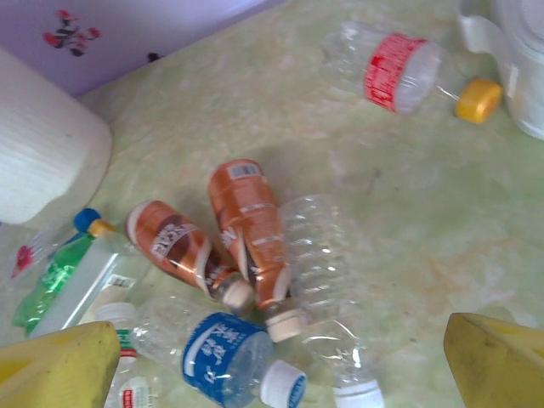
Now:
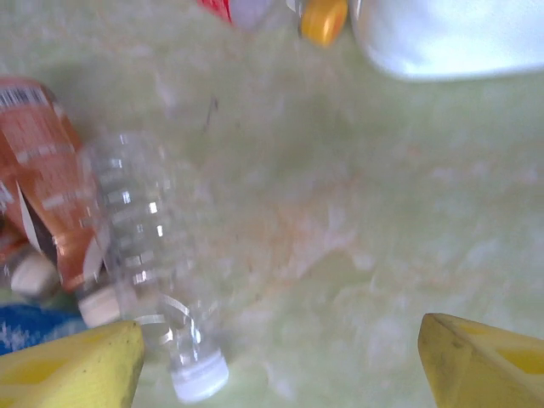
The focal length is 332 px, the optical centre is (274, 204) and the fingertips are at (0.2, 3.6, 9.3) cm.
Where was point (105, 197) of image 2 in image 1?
[292, 241]
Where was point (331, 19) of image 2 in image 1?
[485, 102]
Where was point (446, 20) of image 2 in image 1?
out of view
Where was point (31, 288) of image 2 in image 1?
[235, 304]
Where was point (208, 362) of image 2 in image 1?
[366, 387]
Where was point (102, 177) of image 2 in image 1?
[291, 226]
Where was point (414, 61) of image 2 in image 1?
out of view
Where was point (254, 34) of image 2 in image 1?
[412, 117]
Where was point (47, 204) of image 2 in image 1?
[255, 243]
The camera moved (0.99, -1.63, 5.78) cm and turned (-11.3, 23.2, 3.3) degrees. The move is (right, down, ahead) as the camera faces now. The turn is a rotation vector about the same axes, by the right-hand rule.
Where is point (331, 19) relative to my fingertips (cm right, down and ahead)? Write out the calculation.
Match in image 1: (485, 102)
Lens distortion: small, but there's too little parallax to triangulate reliably
Depth by eye ≈ 20.0 cm
Right of the camera ≈ 3.5 cm
Down from the camera ≈ -11.3 cm
From the fingertips = (right, down, depth) - fingertips = (3.5, -11.3, 20.0) - (0.2, 3.6, 9.3) = (3.3, -14.9, 10.7) cm
Between the fingers? no
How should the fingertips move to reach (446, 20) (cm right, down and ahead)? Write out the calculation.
Match in image 1: out of view, so can't triangulate
Depth by eye ≈ 16.8 cm
Right of the camera = (x - centre x) × depth / focal length = (446 - 274) × 16.8 / 332 = 8.7 cm
Down from the camera = (y - centre y) × depth / focal length = (20 - 204) × 16.8 / 332 = -9.3 cm
From the fingertips = (right, down, depth) - fingertips = (8.7, -9.3, 16.8) - (0.2, 3.6, 9.3) = (8.5, -12.9, 7.5) cm
Between the fingers? no
